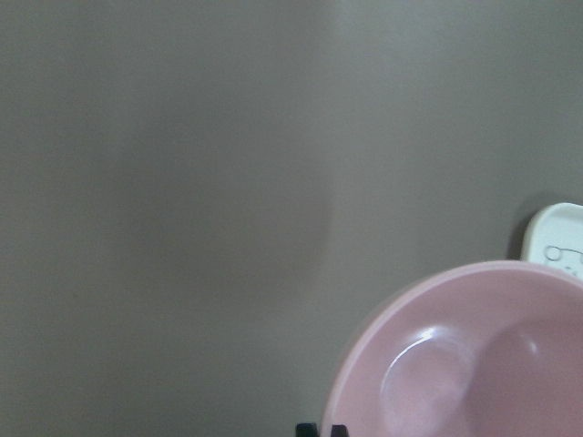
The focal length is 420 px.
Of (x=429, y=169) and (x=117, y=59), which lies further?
(x=429, y=169)

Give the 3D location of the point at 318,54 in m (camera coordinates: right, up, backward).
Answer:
(0.018, 0.114, -0.288)

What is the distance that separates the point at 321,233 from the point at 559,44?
260 mm

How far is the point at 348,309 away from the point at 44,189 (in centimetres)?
20.5

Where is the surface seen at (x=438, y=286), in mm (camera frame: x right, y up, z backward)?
(63, -28, -183)

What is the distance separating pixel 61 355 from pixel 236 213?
5.17 inches

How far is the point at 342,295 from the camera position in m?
0.296

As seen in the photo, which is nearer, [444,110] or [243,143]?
[243,143]

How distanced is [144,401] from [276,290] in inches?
4.13

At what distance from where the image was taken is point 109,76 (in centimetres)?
24.8

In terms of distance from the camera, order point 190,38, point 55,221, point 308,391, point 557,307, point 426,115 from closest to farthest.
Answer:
point 557,307 → point 55,221 → point 190,38 → point 308,391 → point 426,115

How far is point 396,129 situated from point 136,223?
18.9 cm

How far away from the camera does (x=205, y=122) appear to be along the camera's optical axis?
0.267 meters

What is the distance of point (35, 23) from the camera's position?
0.779ft

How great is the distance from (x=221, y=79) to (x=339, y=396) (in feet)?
0.651

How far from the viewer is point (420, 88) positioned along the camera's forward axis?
0.311 metres

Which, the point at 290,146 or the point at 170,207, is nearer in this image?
the point at 170,207

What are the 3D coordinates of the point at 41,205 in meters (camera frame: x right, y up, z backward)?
(-0.142, 0.009, -0.239)

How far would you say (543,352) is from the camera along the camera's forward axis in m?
0.192

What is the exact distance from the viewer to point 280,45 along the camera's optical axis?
280 millimetres

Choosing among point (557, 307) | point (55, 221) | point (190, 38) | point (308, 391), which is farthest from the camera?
point (308, 391)

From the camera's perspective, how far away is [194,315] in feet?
0.876

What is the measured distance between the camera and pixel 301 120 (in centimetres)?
28.5
